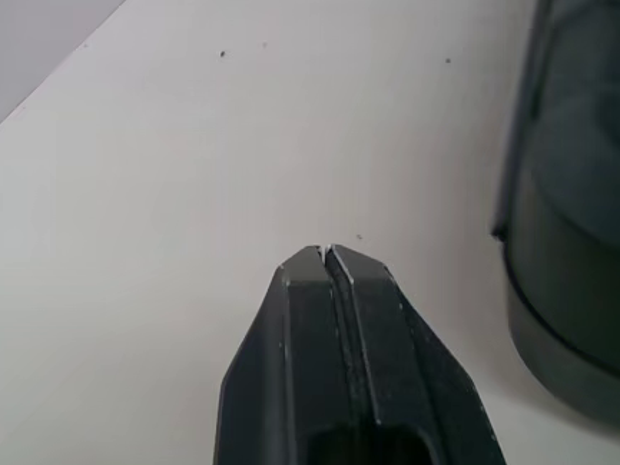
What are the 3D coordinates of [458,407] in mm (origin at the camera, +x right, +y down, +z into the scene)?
(16, 19, 64)

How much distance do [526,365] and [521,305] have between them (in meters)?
0.019

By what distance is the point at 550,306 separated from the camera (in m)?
0.100

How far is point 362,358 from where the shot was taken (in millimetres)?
65

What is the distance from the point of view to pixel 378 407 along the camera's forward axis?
6.0cm

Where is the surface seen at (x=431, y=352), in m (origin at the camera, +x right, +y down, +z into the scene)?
(0.015, 0.014, 0.069)

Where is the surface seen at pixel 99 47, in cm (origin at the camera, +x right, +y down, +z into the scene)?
(-9.4, -8.3, 25.0)

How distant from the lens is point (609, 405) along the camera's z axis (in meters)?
0.107

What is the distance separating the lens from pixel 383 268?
82 mm

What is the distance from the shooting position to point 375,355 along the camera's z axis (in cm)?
6.5

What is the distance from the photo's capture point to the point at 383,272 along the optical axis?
8.0 cm

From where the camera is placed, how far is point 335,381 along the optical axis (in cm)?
6.2

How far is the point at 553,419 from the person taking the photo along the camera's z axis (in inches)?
4.38

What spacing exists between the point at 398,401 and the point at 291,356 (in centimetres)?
1.3
